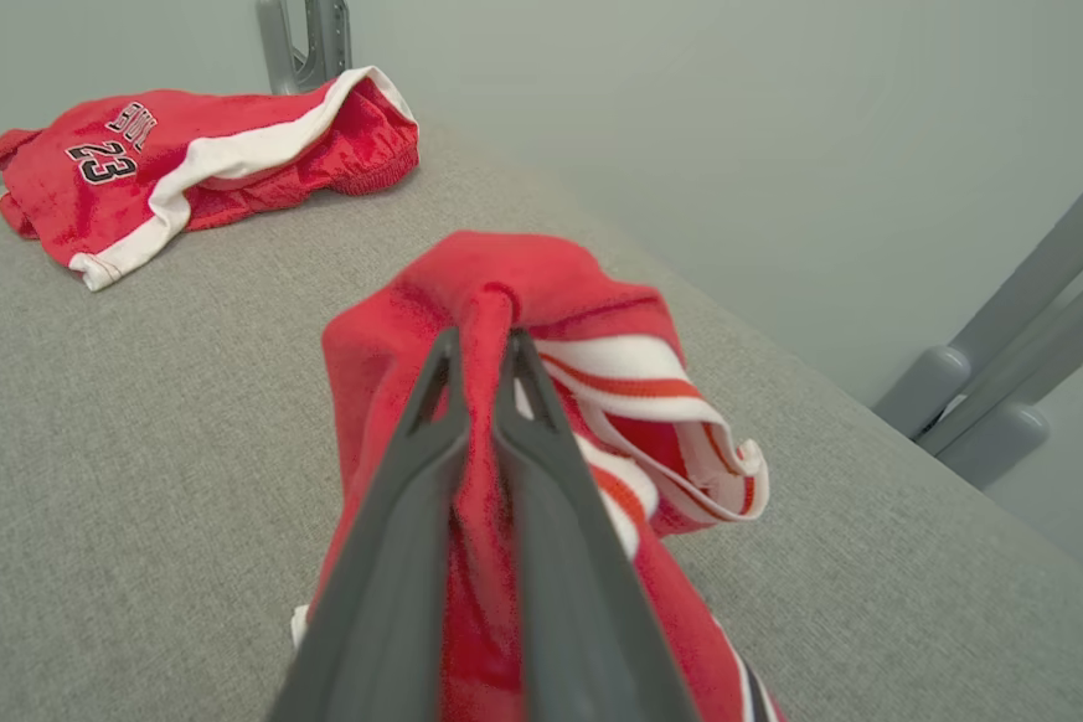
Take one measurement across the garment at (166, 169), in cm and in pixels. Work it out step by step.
Real size: about 24.8 cm
Opposite edges: (12, 224), (395, 88)
Size in pixels = sqrt((395 - 12)^2 + (224 - 88)^2) = 406 px
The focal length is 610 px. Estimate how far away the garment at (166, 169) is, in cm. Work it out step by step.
Distance = focal length * real size / size in pixels = 610 * 24.8 / 406 = 37.3 cm
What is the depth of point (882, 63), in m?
0.48
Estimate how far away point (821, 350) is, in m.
0.63
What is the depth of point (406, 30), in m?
0.95
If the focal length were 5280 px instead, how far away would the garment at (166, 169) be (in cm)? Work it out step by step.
Distance = focal length * real size / size in pixels = 5280 * 24.8 / 406 = 322.5 cm
